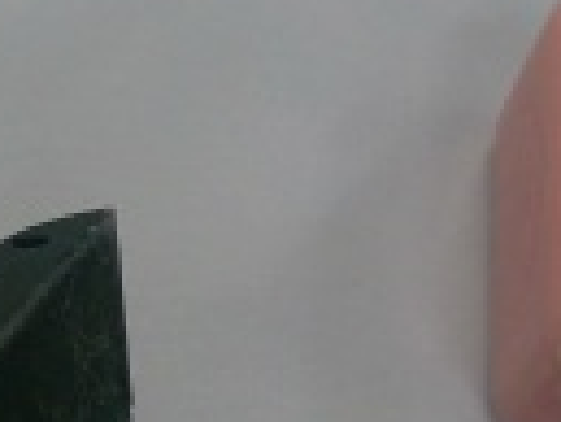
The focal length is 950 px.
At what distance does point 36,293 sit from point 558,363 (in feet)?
0.306

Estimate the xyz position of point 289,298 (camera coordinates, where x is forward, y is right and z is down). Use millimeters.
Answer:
(199, 2, 19)

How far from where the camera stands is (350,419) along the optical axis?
0.188 metres

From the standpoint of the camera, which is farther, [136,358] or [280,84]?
[280,84]

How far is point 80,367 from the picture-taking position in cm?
9.7

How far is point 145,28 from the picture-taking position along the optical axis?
0.754ft

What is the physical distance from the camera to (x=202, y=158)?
0.702ft

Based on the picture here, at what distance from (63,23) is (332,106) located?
6.5 cm

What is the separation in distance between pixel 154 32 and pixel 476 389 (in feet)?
0.365

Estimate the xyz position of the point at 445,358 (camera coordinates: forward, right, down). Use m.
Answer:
(0.194, 0.035, 0.031)

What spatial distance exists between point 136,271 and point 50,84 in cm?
5.1

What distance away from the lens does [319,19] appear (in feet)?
0.765

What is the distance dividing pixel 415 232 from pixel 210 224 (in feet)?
0.146

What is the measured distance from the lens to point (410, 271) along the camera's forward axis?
0.203 metres

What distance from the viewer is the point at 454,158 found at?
0.217m

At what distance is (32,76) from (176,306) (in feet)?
0.214

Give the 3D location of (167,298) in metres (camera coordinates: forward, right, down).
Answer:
(0.198, -0.023, 0.018)

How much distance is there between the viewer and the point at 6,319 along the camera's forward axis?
0.275ft

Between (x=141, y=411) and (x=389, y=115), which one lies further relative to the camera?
(x=389, y=115)

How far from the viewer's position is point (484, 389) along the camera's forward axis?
0.192 meters

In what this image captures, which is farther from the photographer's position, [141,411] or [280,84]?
[280,84]
